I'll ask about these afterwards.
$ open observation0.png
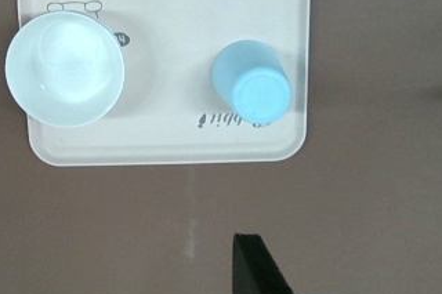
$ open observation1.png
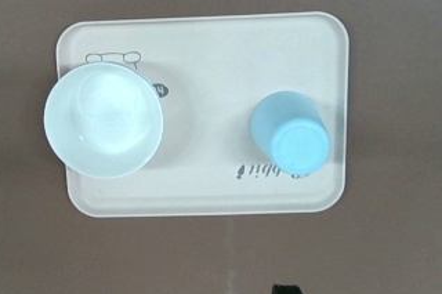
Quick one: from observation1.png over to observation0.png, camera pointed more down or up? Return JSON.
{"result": "down"}

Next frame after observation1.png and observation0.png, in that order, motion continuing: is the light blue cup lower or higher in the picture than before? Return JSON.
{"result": "higher"}

